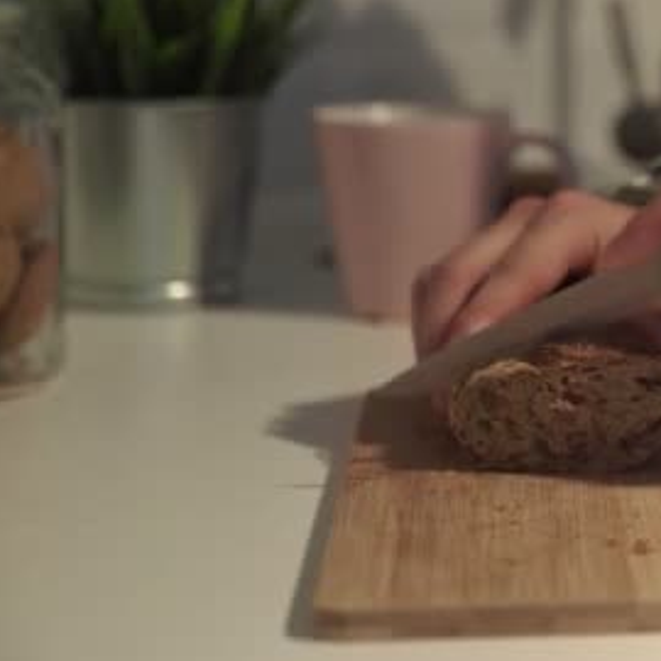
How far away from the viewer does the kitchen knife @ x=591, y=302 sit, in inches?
53.3 inches
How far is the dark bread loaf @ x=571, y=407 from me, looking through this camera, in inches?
51.5 inches
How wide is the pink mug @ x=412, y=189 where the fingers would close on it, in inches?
3.9 inches
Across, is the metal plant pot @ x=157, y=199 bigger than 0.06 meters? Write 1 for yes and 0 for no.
1
